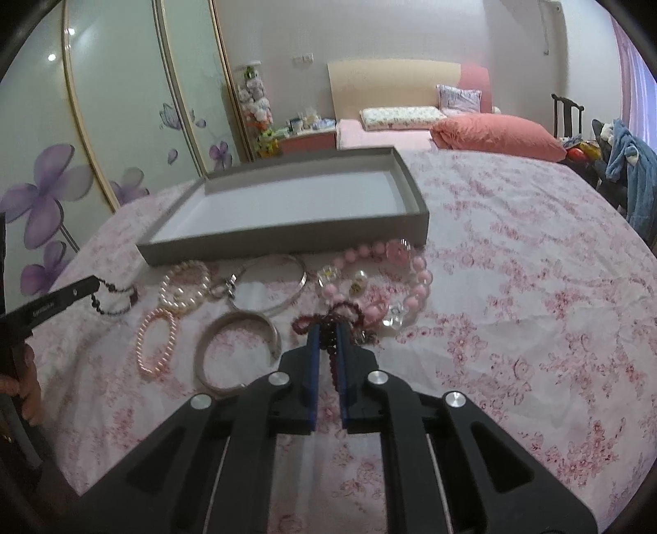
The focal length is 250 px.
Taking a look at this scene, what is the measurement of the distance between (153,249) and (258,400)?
0.264m

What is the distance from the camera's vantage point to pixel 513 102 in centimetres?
157.8

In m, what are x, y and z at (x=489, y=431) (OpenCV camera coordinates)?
(0.046, 0.046, 0.049)

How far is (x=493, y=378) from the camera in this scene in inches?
4.73

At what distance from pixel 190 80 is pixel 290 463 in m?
2.016

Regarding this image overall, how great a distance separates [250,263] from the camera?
23.7 centimetres

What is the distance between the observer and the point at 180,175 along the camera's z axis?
129.7 centimetres

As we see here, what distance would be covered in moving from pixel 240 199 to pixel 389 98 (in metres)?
2.069

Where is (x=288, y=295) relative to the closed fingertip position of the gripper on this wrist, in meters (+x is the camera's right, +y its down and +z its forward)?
(-0.032, -0.014, 0.071)

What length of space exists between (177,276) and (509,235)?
0.358 metres

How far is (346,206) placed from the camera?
0.286 m

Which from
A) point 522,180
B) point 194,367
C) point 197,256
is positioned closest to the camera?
point 194,367

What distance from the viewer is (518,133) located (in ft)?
2.789

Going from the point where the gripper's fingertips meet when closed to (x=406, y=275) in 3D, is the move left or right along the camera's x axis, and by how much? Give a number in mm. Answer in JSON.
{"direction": "right", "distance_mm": 63}

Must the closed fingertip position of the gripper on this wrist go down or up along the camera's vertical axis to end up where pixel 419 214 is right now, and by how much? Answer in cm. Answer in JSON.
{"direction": "up", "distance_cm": 8.1}

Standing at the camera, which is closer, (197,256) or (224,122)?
(197,256)

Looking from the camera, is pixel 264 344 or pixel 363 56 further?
pixel 363 56

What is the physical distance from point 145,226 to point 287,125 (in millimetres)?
2058

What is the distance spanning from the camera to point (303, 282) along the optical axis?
20.5 cm

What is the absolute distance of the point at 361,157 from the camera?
14.20 inches

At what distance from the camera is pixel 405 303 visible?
0.551 feet

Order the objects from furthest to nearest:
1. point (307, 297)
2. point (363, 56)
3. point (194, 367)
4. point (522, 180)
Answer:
point (363, 56), point (522, 180), point (307, 297), point (194, 367)

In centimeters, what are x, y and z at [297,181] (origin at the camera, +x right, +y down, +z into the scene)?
(-4.4, -13.1, 36.5)

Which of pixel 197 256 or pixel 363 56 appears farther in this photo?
pixel 363 56

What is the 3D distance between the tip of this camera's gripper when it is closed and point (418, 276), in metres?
0.093

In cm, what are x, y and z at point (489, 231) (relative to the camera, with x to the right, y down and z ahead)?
(16.7, -3.8, 22.1)

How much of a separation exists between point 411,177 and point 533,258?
0.510ft
